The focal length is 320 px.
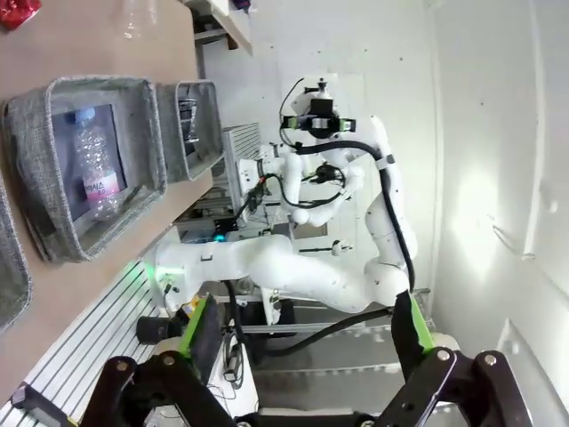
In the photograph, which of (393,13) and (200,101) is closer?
(200,101)

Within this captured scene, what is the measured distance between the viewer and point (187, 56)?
0.84 m

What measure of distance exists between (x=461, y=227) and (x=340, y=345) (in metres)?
1.94

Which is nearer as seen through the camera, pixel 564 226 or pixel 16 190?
pixel 16 190

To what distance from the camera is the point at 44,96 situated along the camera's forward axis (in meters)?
0.25

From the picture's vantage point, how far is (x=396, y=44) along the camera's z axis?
308.1 cm

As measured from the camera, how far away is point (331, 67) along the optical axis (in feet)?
10.68

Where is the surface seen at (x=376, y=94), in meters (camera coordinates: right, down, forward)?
(0.983, -1.382, 3.327)

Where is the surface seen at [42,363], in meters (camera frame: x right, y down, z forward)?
(-0.445, 0.262, 0.416)

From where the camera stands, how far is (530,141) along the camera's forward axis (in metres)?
1.71

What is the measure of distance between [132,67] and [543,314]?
102.21 inches

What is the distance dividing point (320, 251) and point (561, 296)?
2477 mm

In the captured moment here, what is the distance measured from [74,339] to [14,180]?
0.39 metres

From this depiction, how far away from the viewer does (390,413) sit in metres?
0.07

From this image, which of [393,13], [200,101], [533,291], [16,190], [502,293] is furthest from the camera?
[393,13]

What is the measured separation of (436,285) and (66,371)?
14.421ft

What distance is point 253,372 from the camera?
337.8 cm

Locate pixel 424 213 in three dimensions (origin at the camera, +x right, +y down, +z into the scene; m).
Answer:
(1.707, -0.071, 3.801)

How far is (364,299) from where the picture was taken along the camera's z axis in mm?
816

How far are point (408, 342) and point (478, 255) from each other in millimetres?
3185

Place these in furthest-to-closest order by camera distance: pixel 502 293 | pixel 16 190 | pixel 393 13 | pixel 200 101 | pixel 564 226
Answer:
pixel 393 13 > pixel 502 293 > pixel 564 226 > pixel 200 101 > pixel 16 190

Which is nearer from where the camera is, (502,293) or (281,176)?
(281,176)

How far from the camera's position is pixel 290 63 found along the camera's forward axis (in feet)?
10.73
